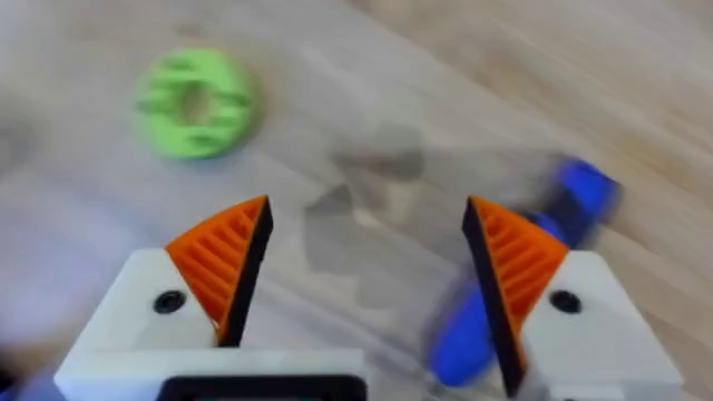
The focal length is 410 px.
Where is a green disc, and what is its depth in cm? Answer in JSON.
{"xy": [196, 106], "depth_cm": 34.6}
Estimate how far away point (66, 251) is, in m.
0.357
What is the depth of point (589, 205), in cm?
30.8
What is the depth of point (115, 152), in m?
0.353
